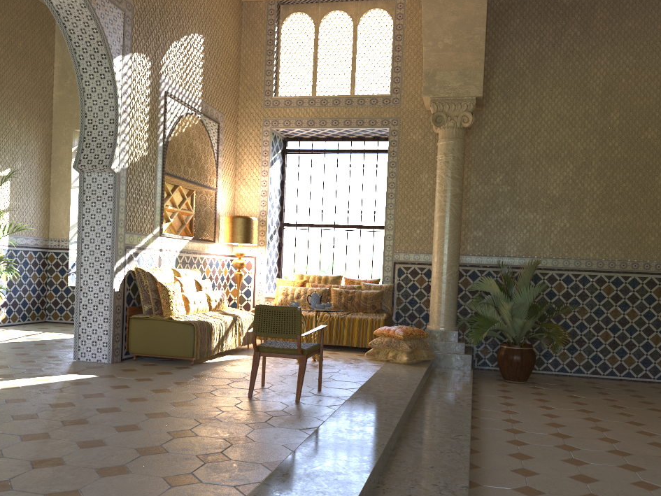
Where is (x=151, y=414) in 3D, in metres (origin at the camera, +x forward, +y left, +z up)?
(6.80, 1.99, -1.85)

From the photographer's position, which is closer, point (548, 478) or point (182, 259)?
point (548, 478)

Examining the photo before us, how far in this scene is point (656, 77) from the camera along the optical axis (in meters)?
13.0

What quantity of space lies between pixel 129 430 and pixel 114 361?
4.35m

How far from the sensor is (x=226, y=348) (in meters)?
11.3

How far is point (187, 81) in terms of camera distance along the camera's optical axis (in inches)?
494

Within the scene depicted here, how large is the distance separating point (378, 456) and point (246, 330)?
7052 mm

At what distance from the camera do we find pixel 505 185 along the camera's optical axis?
13589 millimetres

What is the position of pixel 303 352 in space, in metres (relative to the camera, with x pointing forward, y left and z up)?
(8.01, 0.35, -1.36)

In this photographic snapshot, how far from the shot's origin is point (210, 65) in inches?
533

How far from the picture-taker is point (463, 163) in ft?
43.0

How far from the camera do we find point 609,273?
13.0m

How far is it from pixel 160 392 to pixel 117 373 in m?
1.61

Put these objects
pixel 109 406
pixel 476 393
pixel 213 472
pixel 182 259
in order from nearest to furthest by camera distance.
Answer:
pixel 213 472 → pixel 109 406 → pixel 476 393 → pixel 182 259

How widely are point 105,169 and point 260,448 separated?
618 cm

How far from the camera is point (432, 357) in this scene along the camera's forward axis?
12000mm

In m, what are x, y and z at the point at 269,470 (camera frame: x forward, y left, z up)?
(5.07, 0.51, -1.86)

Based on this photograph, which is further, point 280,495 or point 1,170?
point 1,170

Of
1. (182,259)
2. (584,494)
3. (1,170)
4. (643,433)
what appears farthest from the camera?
(1,170)

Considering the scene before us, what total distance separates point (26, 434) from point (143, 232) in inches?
220

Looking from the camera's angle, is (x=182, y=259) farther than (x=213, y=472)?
Yes

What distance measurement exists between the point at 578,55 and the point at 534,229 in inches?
149

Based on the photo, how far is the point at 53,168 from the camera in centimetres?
1622
